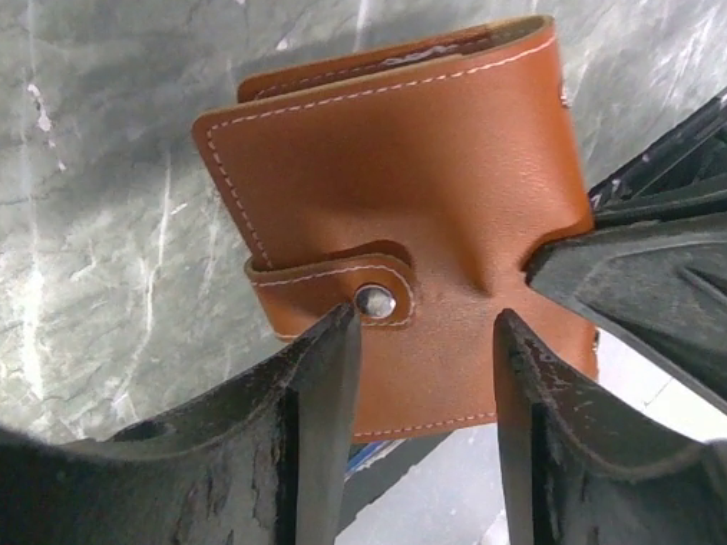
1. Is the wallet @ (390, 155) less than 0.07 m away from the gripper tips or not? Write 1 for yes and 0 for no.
1
